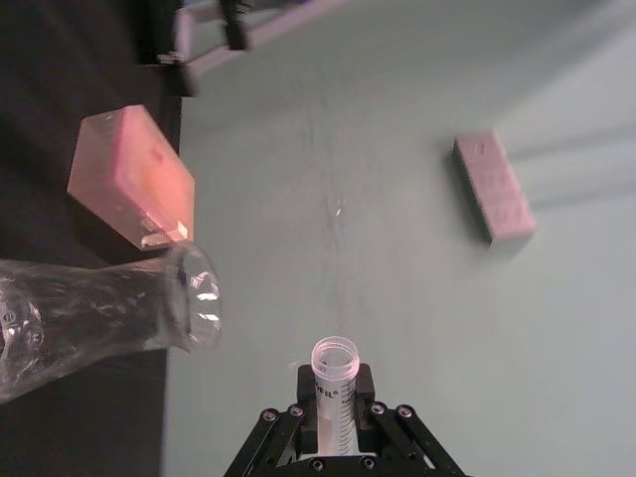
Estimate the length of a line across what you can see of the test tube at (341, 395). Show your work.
True size ≈ 1.5 cm
Edges: (316, 395), (355, 395)
Size in the image = 355 − 316 = 39 px
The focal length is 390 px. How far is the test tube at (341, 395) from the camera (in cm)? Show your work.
Depth = focal length × true size / size in the image = 390 × 1.5 / 39 = 15.0 cm
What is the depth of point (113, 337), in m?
0.14
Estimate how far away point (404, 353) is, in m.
0.72
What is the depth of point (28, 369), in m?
0.14
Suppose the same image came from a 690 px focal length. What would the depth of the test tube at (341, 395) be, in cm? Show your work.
Depth = focal length × true size / size in the image = 690 × 1.5 / 39 = 26.5 cm
